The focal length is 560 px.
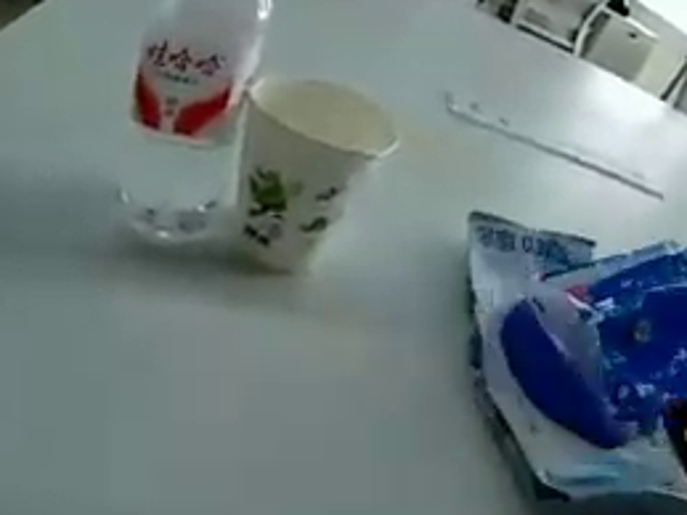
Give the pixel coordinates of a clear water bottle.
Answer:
[197,70]

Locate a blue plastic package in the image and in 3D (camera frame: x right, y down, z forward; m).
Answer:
[614, 349], at (0.139, 0.046, 0.263)

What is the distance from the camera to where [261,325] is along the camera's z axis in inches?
10.02

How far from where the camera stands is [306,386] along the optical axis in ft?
0.77

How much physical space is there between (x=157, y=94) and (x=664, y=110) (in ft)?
3.78

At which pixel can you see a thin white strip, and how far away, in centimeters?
(568,152), 56.5 centimeters

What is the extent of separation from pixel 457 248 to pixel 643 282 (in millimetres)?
118

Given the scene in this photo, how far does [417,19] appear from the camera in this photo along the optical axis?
2.579 feet

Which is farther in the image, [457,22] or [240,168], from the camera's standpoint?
[457,22]

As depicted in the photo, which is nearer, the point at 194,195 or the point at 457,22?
the point at 194,195

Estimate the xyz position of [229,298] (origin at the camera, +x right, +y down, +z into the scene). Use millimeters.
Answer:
(-54, 18, 260)

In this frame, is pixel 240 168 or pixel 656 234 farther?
pixel 656 234

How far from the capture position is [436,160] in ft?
1.43

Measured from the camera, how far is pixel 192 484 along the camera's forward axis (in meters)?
0.19

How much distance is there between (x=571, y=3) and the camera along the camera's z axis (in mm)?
2957

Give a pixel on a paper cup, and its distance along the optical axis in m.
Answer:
(303, 171), 0.242 m

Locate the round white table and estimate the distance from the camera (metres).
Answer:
(43, 468), 0.172 metres

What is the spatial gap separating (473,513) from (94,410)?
157 millimetres

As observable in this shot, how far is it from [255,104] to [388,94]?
293 mm

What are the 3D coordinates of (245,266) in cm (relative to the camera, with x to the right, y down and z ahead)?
(-5.0, 0.4, 28.1)

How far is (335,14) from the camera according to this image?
0.67m

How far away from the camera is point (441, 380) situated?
260 millimetres
